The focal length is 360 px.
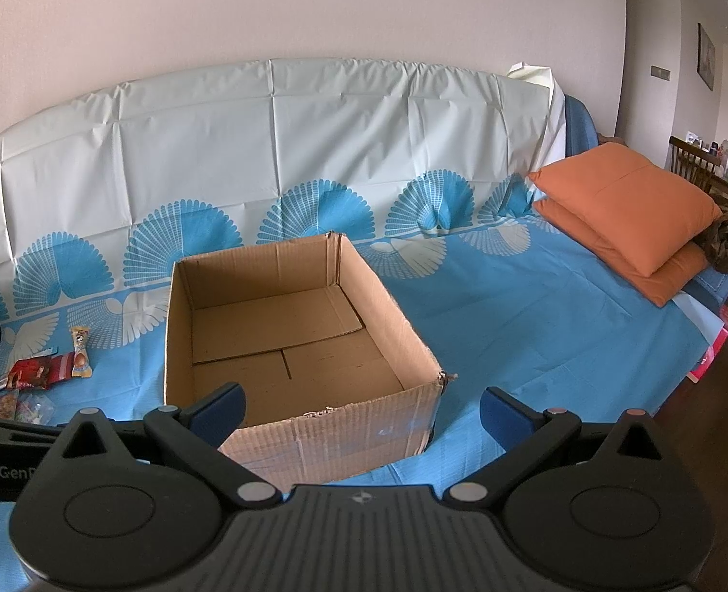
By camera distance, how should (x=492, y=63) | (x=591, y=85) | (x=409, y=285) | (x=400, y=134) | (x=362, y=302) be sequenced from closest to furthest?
1. (x=362, y=302)
2. (x=409, y=285)
3. (x=400, y=134)
4. (x=492, y=63)
5. (x=591, y=85)

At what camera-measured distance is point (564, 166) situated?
0.951m

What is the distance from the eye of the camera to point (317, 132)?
72.5 cm

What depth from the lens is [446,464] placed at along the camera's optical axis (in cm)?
39.6

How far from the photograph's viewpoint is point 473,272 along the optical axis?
2.465 ft

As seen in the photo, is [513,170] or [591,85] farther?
[591,85]

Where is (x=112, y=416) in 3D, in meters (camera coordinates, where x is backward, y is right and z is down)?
(-0.418, -0.374, 0.178)

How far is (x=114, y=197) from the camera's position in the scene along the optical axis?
58.3cm

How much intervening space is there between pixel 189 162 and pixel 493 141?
76.8 centimetres

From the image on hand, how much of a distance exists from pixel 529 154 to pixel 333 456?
3.350 feet

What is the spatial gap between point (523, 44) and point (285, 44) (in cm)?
84.6

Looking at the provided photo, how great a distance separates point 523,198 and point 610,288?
0.425 m

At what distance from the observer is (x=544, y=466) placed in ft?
0.217

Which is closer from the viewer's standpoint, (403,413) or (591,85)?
(403,413)

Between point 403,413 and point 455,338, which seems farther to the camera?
point 455,338

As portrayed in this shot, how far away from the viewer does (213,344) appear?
52.1 centimetres

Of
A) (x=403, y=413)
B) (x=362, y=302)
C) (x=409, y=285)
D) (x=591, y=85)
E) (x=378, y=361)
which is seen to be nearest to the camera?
(x=403, y=413)

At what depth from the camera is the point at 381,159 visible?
0.802 m

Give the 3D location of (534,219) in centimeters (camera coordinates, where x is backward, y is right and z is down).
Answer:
(-100.2, 52.4, -23.7)

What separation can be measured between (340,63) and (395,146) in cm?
24.1

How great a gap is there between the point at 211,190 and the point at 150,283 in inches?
9.36

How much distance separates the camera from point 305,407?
0.445 metres

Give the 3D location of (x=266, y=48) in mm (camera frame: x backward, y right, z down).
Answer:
(-676, -227, -581)
